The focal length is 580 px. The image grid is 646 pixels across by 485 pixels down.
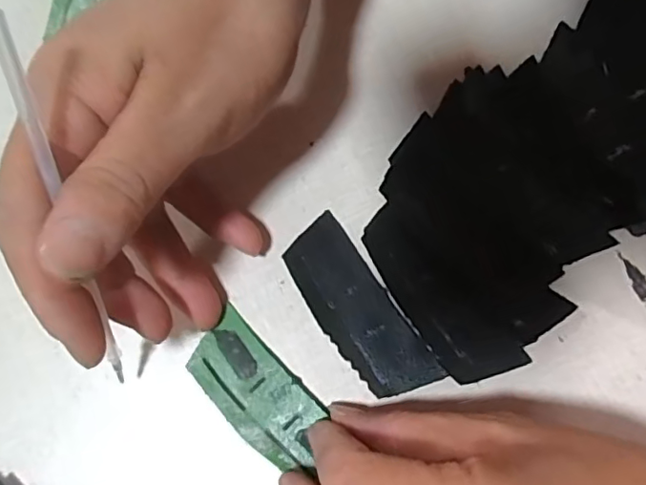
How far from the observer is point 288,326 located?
22.0 cm

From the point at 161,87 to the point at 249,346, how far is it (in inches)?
4.11

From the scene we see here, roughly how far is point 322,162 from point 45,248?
122 millimetres

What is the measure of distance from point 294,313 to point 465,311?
0.064 m

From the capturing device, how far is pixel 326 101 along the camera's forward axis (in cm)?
23.9

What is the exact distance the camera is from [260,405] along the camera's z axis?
210mm

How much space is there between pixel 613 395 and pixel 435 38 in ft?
0.514

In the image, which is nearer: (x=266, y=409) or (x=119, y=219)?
(x=119, y=219)

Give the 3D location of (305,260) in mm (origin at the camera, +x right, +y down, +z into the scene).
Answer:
(-7, 7, 223)

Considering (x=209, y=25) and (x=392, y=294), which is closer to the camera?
(x=209, y=25)

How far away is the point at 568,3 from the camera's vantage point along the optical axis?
249 mm

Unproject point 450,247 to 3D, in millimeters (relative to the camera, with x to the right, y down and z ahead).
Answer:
(48, 2, 219)

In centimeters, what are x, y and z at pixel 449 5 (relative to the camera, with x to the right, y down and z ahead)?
(5.4, -10.2, 24.9)

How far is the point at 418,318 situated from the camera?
0.715 ft

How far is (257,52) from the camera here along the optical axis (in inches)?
6.26

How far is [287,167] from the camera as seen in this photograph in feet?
0.769

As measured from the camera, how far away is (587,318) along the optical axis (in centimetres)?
22.1

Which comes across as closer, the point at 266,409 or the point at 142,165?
the point at 142,165

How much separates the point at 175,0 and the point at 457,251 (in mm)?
131

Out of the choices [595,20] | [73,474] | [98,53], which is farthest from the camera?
[595,20]

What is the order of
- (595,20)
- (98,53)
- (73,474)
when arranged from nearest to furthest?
(98,53) < (73,474) < (595,20)

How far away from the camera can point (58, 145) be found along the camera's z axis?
149 mm

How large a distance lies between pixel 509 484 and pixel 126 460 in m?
0.138
